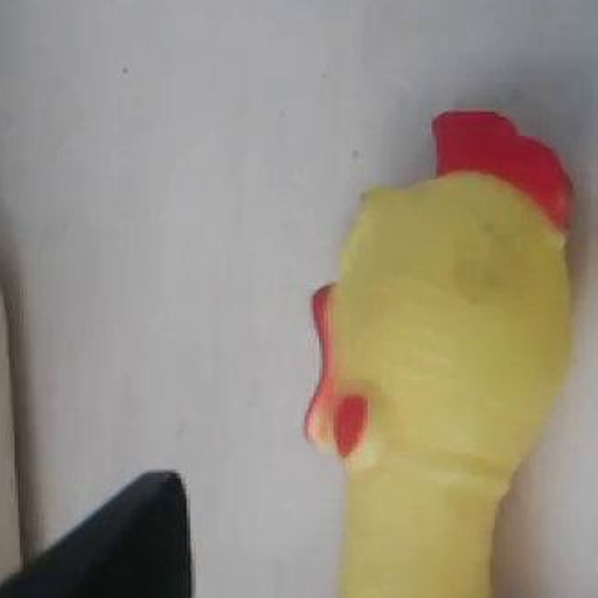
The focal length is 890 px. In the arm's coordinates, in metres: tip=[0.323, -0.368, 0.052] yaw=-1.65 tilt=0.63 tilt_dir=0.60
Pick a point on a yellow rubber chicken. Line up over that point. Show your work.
Yellow rubber chicken: at (441, 321)
Spot straight below the gripper: (494, 509)
Gap right in the picture ≈ -0.005 m
Gap up in the picture ≈ 0.031 m
Picture right, in the arm's axes = (cos(yaw), sin(yaw)) = (cos(-1.65), sin(-1.65)) = (-0.079, -0.997)
Picture up, in the arm's axes = (-sin(yaw), cos(yaw)) = (0.997, -0.079)
Move = gap right × picture right + gap up × picture up = -0.005 × (-0.079, -0.997) + 0.031 × (0.997, -0.079) = (0.031, 0.003) m
Target = tip + move = (0.323, -0.368) + (0.031, 0.003) = (0.354, -0.365) m
Length of the move = √(0.031² + 0.003²) = 0.031 m
Lined up before the move (within 0.02 m)? 0.031 ≥ 0.02, so no
